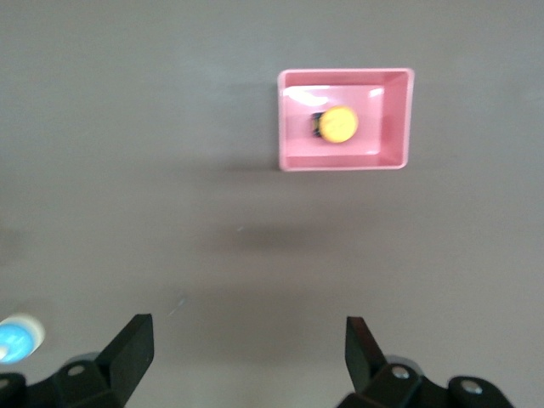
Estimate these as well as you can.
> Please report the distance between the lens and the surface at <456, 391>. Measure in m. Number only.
0.095
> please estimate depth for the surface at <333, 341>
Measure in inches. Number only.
20.2
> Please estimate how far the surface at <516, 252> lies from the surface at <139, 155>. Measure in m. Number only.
0.558
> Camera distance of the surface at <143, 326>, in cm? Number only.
13.8
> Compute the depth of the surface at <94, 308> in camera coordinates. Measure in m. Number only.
0.489
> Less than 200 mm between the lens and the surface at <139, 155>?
No
